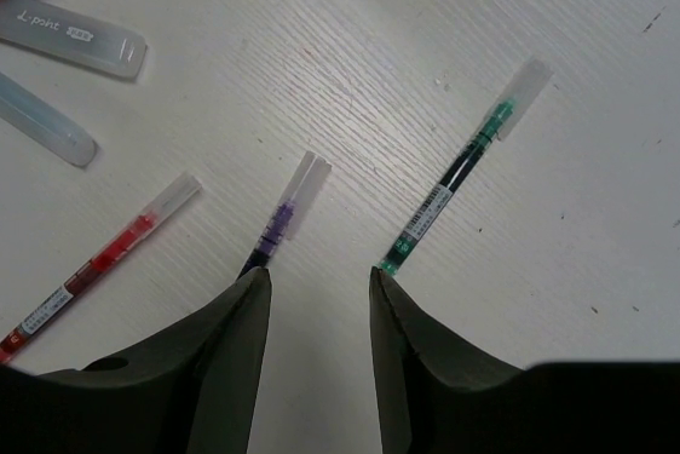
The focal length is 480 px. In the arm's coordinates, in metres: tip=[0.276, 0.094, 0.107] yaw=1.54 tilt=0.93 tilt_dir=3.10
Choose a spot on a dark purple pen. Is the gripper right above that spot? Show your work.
Dark purple pen: at (281, 214)
Spot straight below the gripper: (323, 268)
Gap right in the picture ≈ -0.022 m
Gap up in the picture ≈ 0.026 m
Picture right, in the arm's axes = (cos(yaw), sin(yaw)) = (cos(1.54), sin(1.54)) = (0.031, 1.000)
Picture up, in the arm's axes = (-sin(yaw), cos(yaw)) = (-1.000, 0.031)
Move = gap right * picture right + gap up * picture up = -0.022 * (0.031, 1.000) + 0.026 * (-1.000, 0.031) = (-0.027, -0.021) m
Goal = tip + move = (0.276, 0.094) + (-0.027, -0.021) = (0.249, 0.073) m
Length of the move = sqrt((-0.027)^2 + (-0.021)^2) = 0.034 m
Lined up (within 0.02 m)? 0.034 >= 0.02, so no
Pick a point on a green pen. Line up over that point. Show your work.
Green pen: at (453, 184)
Spot straight below the gripper: (323, 268)
Gap right in the picture ≈ 0.065 m
Gap up in the picture ≈ 0.043 m
Picture right, in the arm's axes = (cos(yaw), sin(yaw)) = (cos(1.54), sin(1.54)) = (0.031, 1.000)
Picture up, in the arm's axes = (-sin(yaw), cos(yaw)) = (-1.000, 0.031)
Move = gap right * picture right + gap up * picture up = 0.065 * (0.031, 1.000) + 0.043 * (-1.000, 0.031) = (-0.041, 0.066) m
Goal = tip + move = (0.276, 0.094) + (-0.041, 0.066) = (0.235, 0.160) m
Length of the move = sqrt((-0.041)^2 + 0.066^2) = 0.078 m
Lined up already (within 0.02 m)? 0.078 >= 0.02, so no
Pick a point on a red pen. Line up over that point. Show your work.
Red pen: at (85, 275)
Spot straight below the gripper: (323, 268)
Gap right in the picture ≈ -0.120 m
Gap up in the picture ≈ -0.005 m
Picture right, in the arm's axes = (cos(yaw), sin(yaw)) = (cos(1.54), sin(1.54)) = (0.031, 1.000)
Picture up, in the arm's axes = (-sin(yaw), cos(yaw)) = (-1.000, 0.031)
Move = gap right * picture right + gap up * picture up = -0.120 * (0.031, 1.000) + (-0.005) * (-1.000, 0.031) = (0.001, -0.120) m
Goal = tip + move = (0.276, 0.094) + (0.001, -0.120) = (0.277, -0.026) m
Length of the move = sqrt(0.001^2 + (-0.120)^2) = 0.120 m
Lined up already (within 0.02 m)? 0.120 >= 0.02, so no
